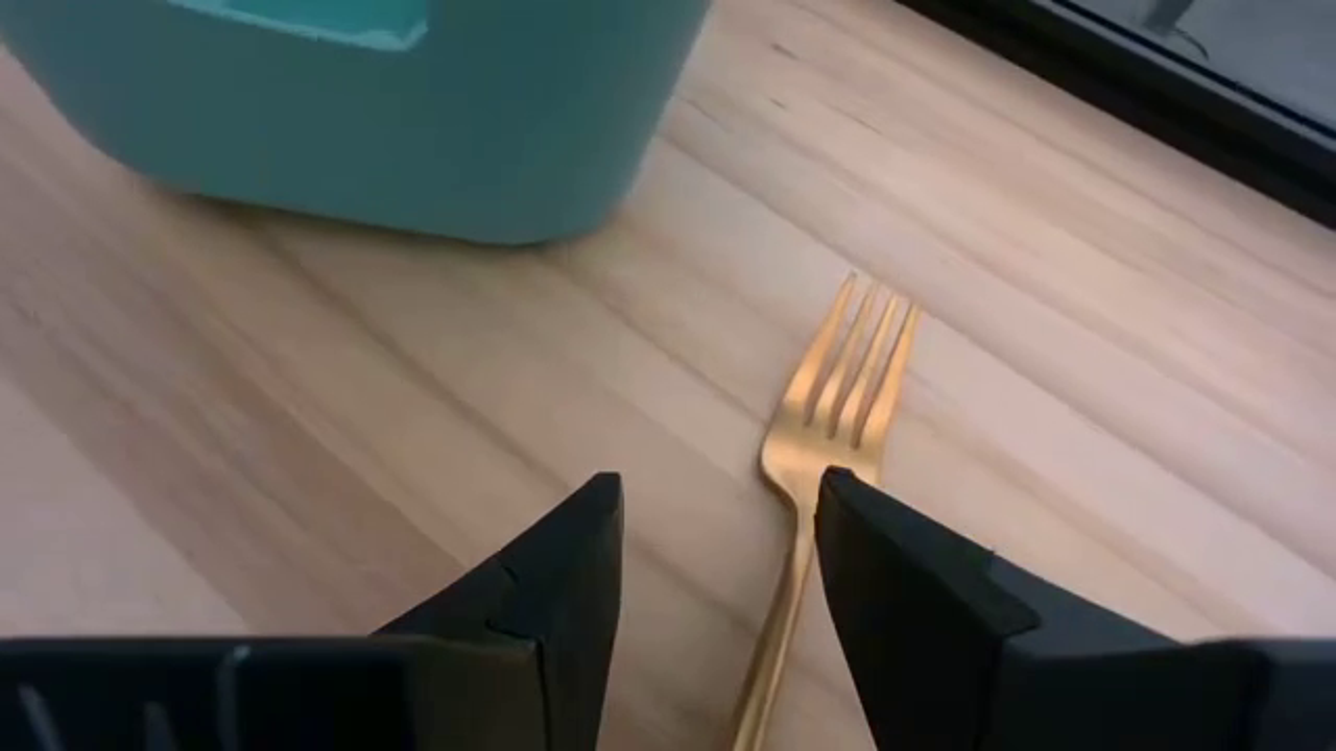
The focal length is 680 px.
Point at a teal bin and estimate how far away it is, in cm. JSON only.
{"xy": [424, 115], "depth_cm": 10.9}
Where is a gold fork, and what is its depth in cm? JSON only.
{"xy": [831, 430], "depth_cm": 14.3}
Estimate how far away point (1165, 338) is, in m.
0.181
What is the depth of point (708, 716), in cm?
11.2
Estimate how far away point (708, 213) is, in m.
0.179
